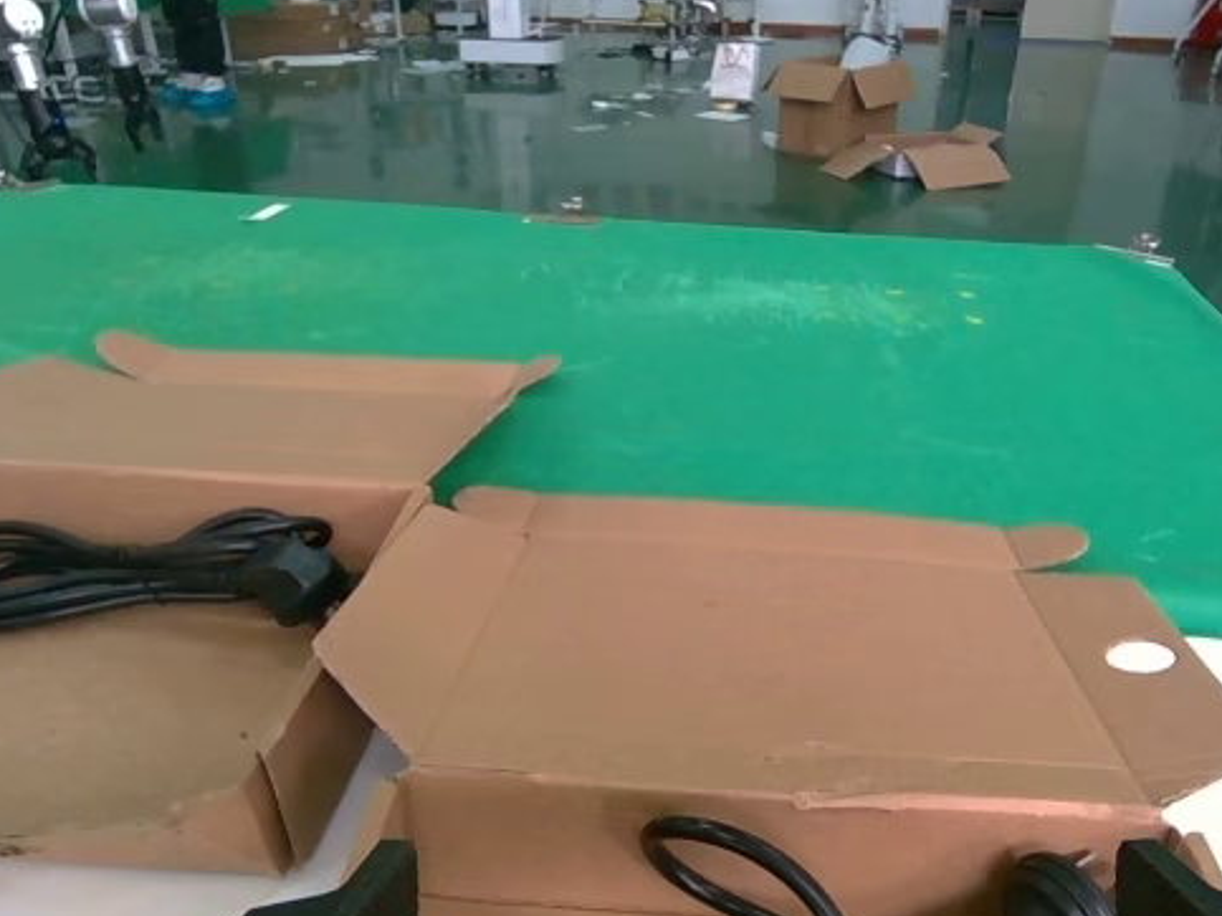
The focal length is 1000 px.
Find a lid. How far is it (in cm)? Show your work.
Pixel: (671, 643)
Edge pixels: (333, 621), (1214, 681)
Span in the image = sqrt((1214 - 333)^2 + (681 - 621)^2) = 883 px
Real span ≈ 31.4 cm
Depth = focal length * real span / span in the image = 1000 * 31.4 / 883 = 35.6 cm
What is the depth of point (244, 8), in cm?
520.1
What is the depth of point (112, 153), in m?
3.63
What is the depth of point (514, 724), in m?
0.33
